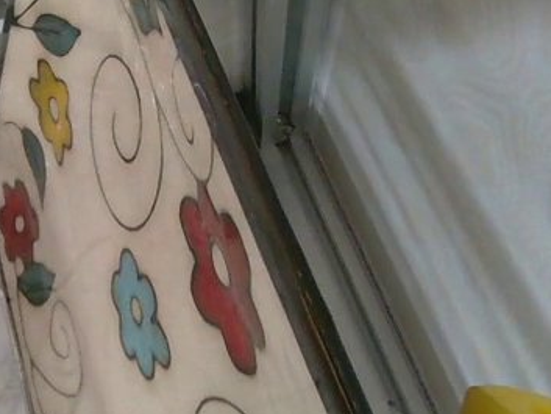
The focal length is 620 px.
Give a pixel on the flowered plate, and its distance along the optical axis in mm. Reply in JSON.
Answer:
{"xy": [147, 283], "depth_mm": 156}

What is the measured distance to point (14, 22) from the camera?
208 mm

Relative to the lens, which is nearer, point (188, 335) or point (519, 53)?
point (188, 335)

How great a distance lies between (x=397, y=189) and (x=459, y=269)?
0.048m

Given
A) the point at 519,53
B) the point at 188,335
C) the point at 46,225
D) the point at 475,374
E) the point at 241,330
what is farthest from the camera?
the point at 475,374

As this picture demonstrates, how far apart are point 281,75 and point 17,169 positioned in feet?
0.480

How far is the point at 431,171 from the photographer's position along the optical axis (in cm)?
24.9

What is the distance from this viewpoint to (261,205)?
94 mm

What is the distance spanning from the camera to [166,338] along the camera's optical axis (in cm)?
15.0

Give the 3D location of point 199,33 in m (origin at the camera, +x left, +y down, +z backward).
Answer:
(0.013, -0.030, -0.104)

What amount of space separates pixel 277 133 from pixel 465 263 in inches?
6.10

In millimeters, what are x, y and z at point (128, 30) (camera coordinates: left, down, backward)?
(33, -40, -136)

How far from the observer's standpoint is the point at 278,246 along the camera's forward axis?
93 mm

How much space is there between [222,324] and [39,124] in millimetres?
129

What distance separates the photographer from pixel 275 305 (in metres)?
0.097

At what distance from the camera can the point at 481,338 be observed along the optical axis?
26.0cm

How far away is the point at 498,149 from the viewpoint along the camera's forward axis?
200mm
